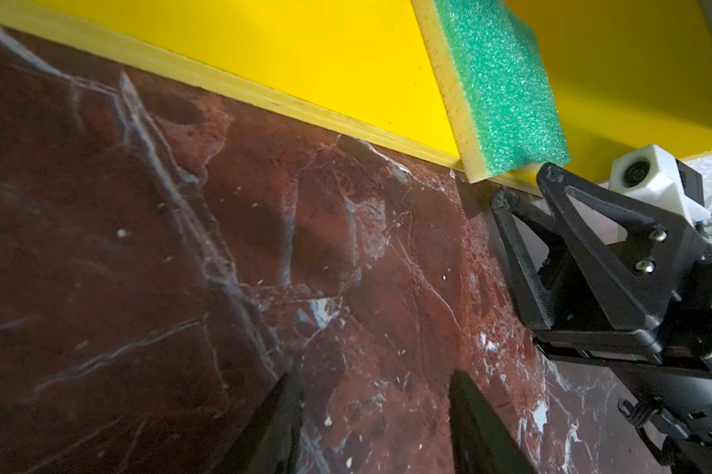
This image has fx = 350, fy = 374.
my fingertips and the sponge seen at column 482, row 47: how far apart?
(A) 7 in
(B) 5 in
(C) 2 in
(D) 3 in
A
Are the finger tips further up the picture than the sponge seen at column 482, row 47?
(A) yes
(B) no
B
